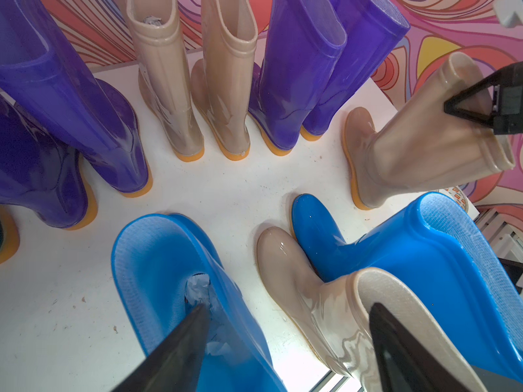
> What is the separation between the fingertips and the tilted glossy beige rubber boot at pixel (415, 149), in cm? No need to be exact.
36
